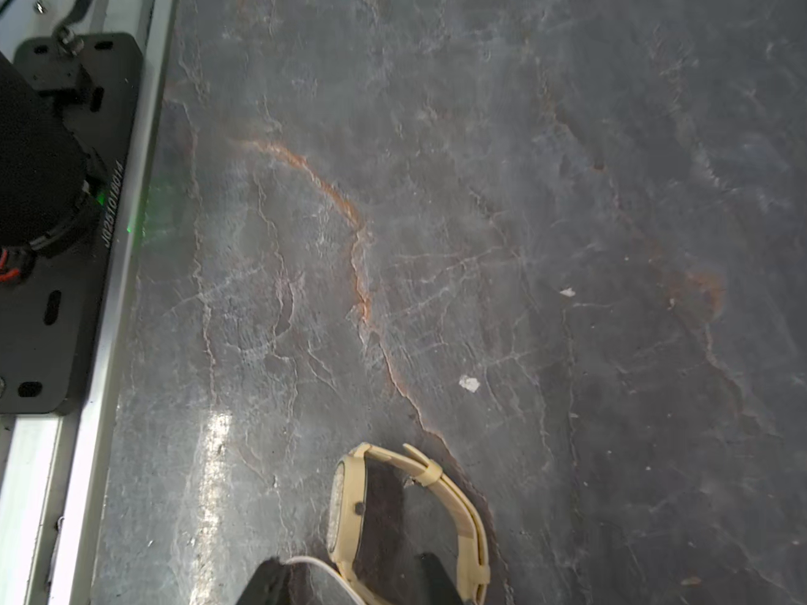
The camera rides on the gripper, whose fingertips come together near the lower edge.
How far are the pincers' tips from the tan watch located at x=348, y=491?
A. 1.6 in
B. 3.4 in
A. 1.6 in

